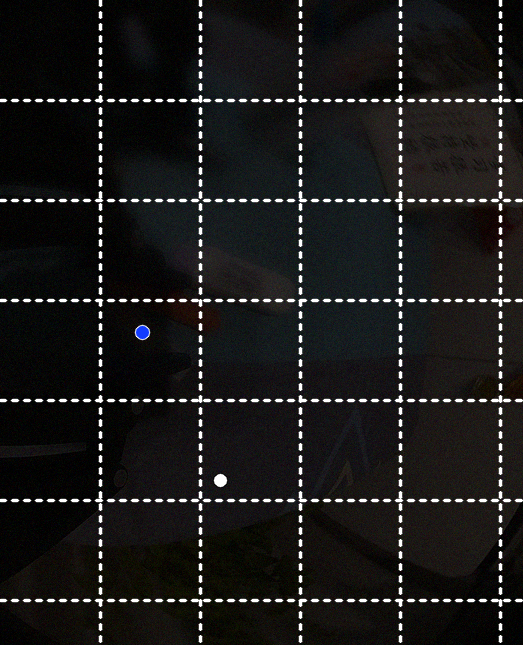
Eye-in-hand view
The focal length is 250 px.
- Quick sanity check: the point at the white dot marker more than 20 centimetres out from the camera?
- No.
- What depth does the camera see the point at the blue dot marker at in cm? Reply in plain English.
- The camera depth at the point at the blue dot marker is 11.7 centimetres.
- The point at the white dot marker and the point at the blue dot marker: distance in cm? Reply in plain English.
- The real-world distance between the point at the white dot marker and the point at the blue dot marker is approximately 11.8 centimetres.
